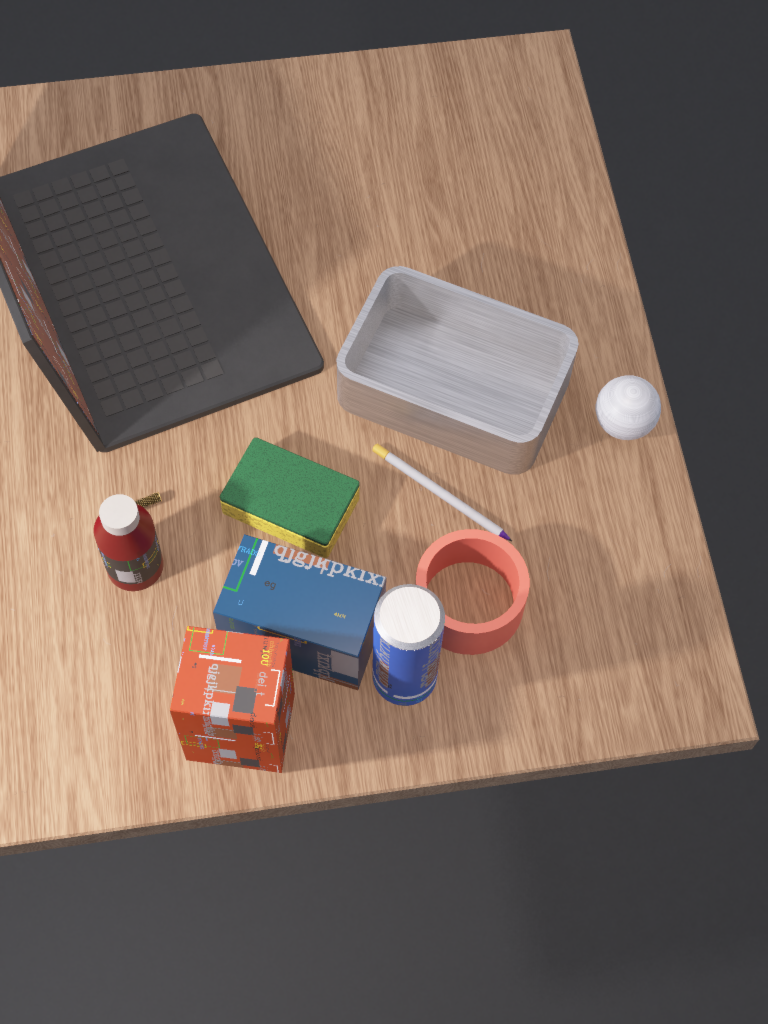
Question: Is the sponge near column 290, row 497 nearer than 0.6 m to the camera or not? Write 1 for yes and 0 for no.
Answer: 0

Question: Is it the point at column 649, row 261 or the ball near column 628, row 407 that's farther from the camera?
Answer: point at column 649, row 261

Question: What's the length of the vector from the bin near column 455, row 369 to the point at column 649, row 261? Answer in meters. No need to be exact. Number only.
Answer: 1.2

